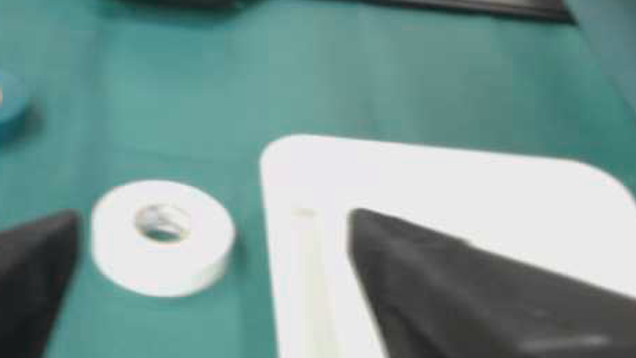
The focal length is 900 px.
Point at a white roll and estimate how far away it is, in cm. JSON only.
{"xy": [164, 235], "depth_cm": 51.8}
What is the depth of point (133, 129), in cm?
60.1
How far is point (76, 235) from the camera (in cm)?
15.4
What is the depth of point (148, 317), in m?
0.469
